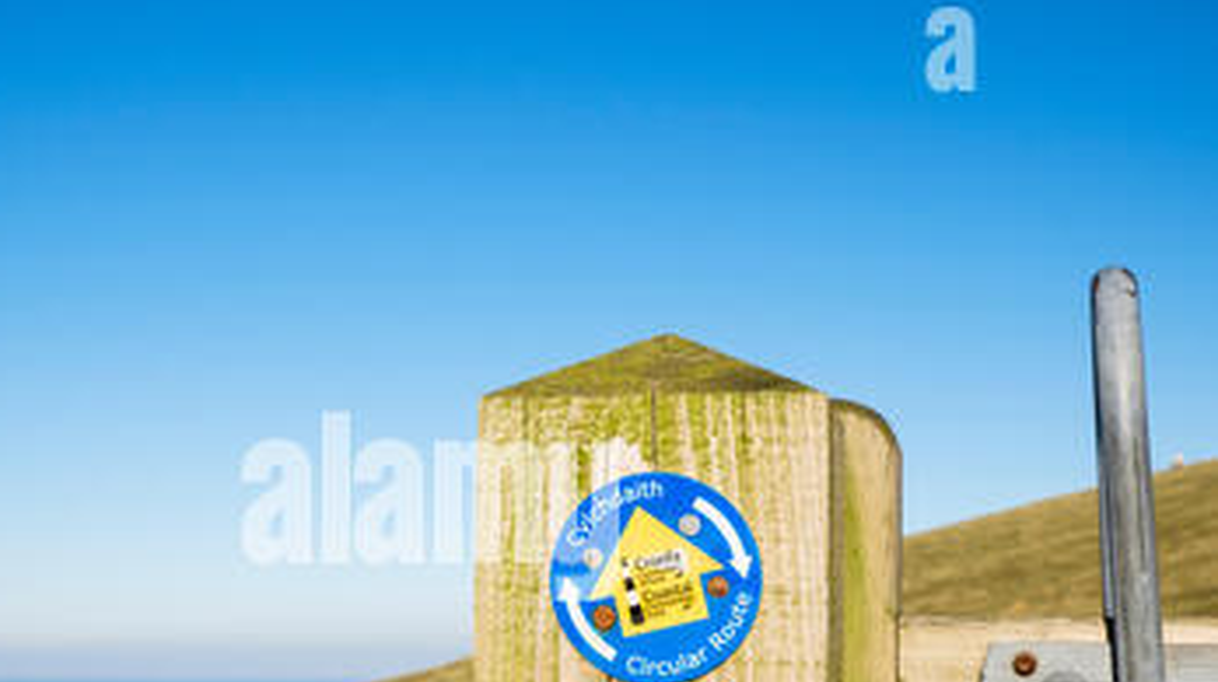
Prompt: What's the distance between the metal pole at (1135,662) and pixel (778,442)?
Response: 0.146 metres

Prompt: Quick one: depth of the blue circular waymarker sign at (656,578)?
Response: 0.583 metres

Prompt: Say how far pixel (722,540) is from the blue circular waymarker sign at (656,578).
Response: 0.029 metres

Prompt: Report the depth value at the metal pole at (1135,662).
Response: 0.544 metres

Prompt: depth of pixel (778,442)
Response: 0.593 metres

Prompt: What's the camera's distance to pixel (722,540)?
Response: 0.586 metres

